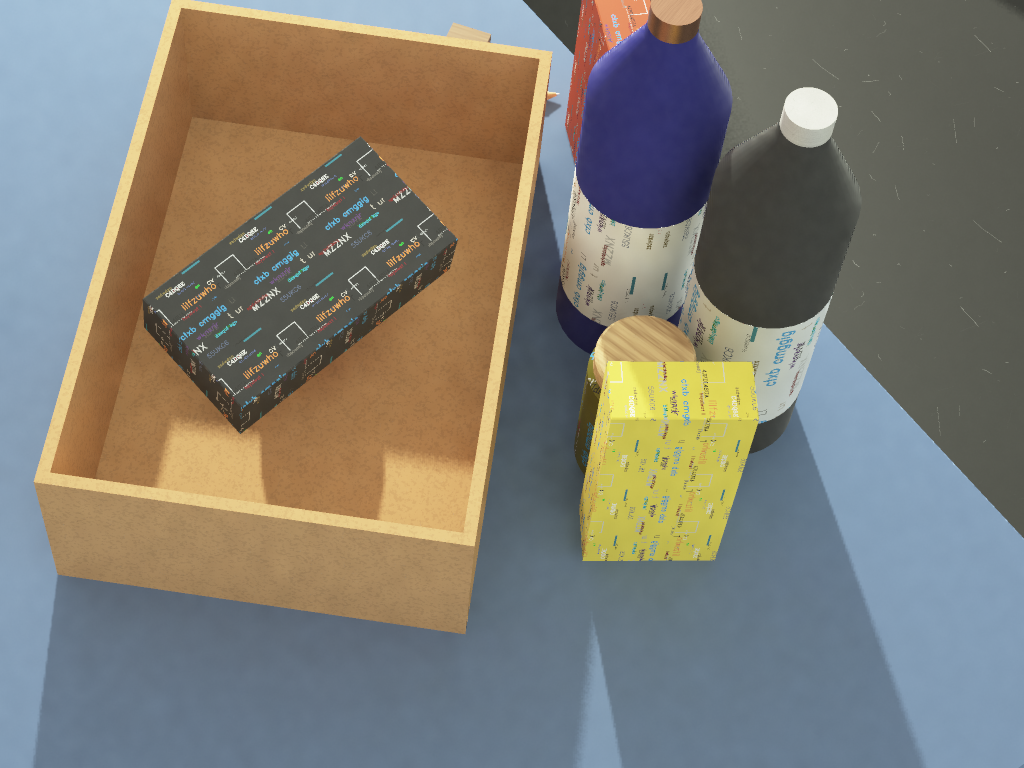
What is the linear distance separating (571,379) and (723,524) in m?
0.169

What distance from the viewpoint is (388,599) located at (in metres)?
1.321

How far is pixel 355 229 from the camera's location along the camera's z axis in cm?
134.7

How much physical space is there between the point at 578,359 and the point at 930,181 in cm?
132.0

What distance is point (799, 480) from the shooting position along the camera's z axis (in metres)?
1.423

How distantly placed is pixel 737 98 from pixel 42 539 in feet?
5.077

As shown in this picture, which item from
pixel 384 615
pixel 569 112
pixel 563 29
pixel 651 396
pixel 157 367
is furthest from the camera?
pixel 563 29

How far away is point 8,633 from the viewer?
1.330 metres

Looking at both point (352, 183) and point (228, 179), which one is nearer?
point (352, 183)

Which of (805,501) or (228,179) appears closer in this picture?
(805,501)

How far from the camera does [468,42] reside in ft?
4.750

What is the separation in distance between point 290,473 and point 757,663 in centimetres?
32.5

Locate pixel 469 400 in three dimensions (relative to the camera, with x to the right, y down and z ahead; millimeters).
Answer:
(-28, 11, 1436)

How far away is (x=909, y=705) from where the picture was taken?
4.405 feet

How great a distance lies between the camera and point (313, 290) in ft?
4.359

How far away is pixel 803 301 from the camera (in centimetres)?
127.9

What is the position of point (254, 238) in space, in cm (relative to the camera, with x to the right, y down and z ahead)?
(-16.0, -9.1, 133.5)
